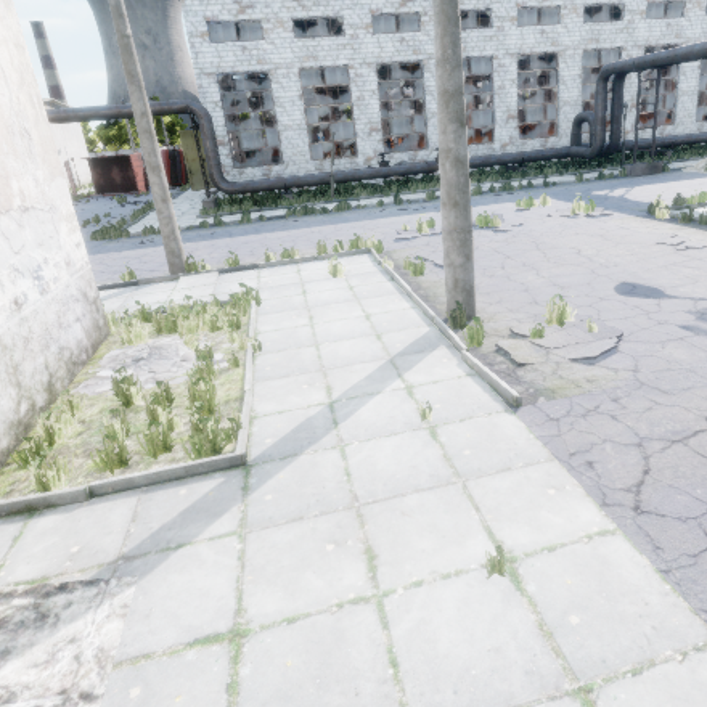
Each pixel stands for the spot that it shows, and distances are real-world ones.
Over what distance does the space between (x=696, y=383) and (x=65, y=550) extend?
6.80 m

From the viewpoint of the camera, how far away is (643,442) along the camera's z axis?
5033mm

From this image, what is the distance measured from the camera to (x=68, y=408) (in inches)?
284

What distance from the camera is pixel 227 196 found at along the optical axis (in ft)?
100

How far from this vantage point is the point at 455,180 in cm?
768

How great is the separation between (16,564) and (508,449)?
4.51m

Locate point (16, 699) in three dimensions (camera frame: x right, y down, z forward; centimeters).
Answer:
(-203, 209, 356)

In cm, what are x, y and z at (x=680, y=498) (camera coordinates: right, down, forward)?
(281, 123, 429)

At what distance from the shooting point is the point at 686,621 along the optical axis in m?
3.34

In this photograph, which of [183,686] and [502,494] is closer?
[183,686]

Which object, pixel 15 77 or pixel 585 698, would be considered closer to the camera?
pixel 585 698

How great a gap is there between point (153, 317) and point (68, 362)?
1.74m

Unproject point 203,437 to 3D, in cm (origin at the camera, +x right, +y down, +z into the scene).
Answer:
(-158, 87, 578)

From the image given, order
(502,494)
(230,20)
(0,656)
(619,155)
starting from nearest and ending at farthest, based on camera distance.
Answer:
(0,656), (502,494), (230,20), (619,155)

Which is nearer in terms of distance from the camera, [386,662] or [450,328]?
[386,662]

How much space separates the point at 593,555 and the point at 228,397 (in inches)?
190

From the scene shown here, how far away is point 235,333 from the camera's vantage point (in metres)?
8.83

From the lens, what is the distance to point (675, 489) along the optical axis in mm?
4399

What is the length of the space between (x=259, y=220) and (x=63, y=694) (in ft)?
65.9

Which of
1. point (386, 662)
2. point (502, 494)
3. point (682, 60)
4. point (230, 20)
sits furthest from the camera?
point (230, 20)

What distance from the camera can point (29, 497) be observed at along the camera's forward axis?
5432 mm

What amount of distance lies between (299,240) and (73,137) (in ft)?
177

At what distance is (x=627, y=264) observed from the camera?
10488 mm
